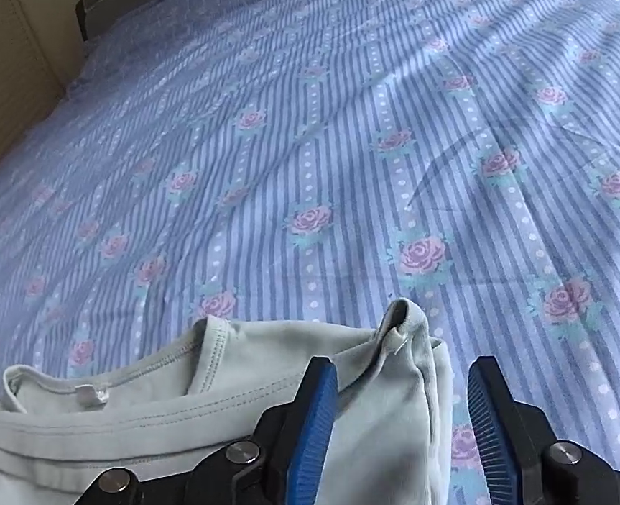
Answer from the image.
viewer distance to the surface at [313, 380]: 10.8 centimetres
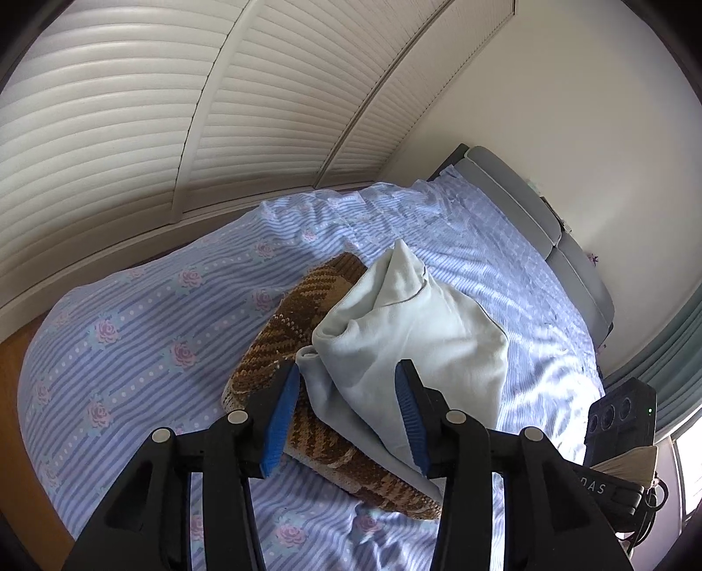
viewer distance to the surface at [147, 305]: 17.2 centimetres
